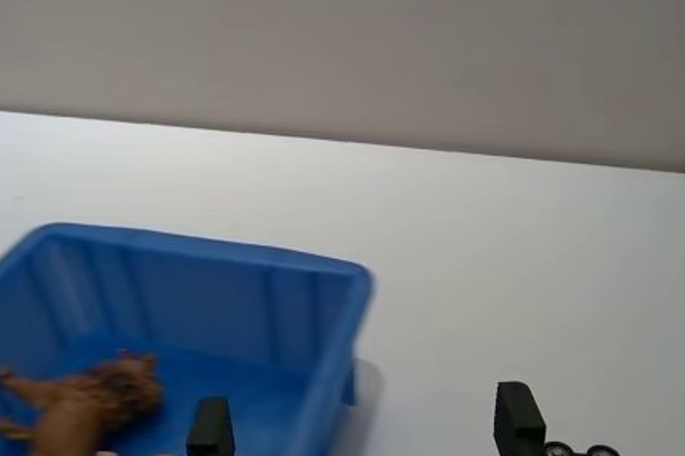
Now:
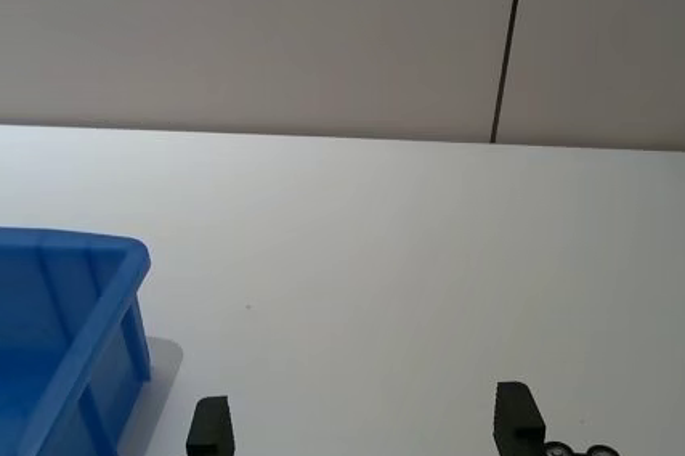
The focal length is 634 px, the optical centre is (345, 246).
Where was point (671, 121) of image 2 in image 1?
out of view
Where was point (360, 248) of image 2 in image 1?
[557, 281]
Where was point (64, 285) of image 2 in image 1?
[284, 302]
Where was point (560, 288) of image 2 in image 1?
out of view
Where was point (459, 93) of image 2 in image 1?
[661, 120]
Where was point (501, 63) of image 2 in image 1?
out of view
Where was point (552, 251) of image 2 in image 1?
out of view
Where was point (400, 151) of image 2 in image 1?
[591, 178]
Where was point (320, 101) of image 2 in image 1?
[506, 122]
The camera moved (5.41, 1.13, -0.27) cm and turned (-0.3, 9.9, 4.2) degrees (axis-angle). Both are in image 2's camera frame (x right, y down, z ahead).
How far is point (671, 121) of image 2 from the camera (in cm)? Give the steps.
In image 1: out of view, so can't triangulate
Depth by eye ≈ 51.0 cm
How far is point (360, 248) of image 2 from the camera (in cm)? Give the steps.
In image 1: (557, 281)
Lens distortion: small
Corrected for the turn = (557, 281) rotated by (0.3, -9.9, -4.2) degrees = (443, 265)
Shift in x = 443 - 360 = 83 px
Pixels from centre = 443 - 345 = 98 px
Depth = (focal length × move right - pixels from centre × move ahead) / shift = (634 × 5.41 - 98 × (-0.27)) / 83 = (3429.94 - (-26.46)) / 83 = 3456.4 / 83 = 41.6 cm
